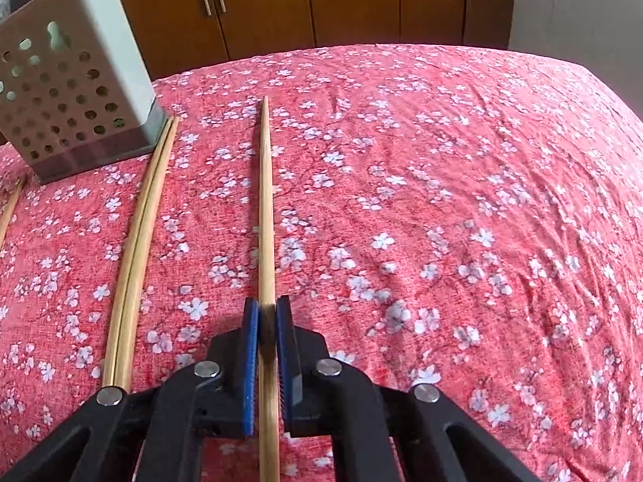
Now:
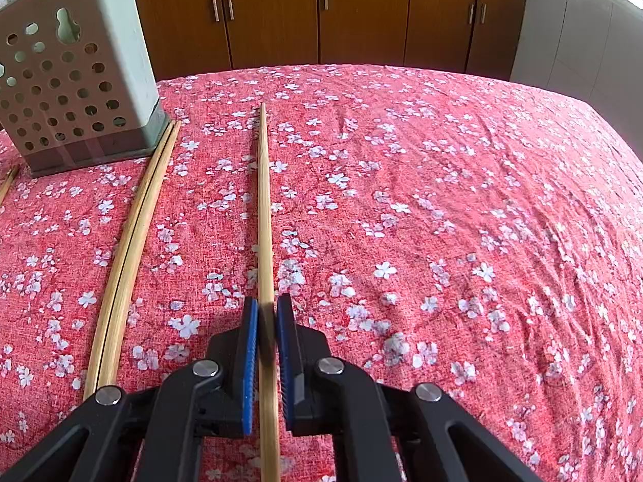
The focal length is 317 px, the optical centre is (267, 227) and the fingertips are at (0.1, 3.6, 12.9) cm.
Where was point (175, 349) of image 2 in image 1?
[187, 331]
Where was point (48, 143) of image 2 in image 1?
[53, 150]
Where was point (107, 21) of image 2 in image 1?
[97, 29]
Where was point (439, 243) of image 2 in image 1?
[435, 211]
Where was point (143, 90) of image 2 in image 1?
[139, 91]
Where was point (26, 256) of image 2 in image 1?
[41, 259]
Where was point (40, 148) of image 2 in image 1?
[45, 156]
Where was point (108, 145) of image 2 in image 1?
[110, 146]
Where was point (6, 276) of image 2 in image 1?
[23, 280]
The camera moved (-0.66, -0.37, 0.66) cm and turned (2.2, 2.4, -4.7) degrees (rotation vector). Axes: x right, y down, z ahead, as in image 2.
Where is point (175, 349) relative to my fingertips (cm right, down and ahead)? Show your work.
In image 1: (187, 331)
Lens distortion: too large to triangulate
Estimated depth ≈ 12.4 cm
Right of the camera ≈ -3.9 cm
Down from the camera ≈ 5.2 cm
Offset = (right, down, depth) - fingertips = (-3.9, 5.2, 12.4) - (0.1, 3.6, 12.9) = (-4.0, 1.6, -0.5) cm
Would the fingertips close on that exact spot? maybe
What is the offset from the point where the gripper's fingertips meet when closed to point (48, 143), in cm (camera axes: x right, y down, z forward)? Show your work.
In image 1: (53, 150)
Lens distortion: too large to triangulate
Estimated depth ≈ 19.9 cm
Right of the camera ≈ -17.3 cm
Down from the camera ≈ -6.7 cm
Offset = (right, down, depth) - fingertips = (-17.3, -6.7, 19.9) - (0.1, 3.6, 12.9) = (-17.4, -10.3, 7.0) cm
Would the fingertips close on that exact spot? no
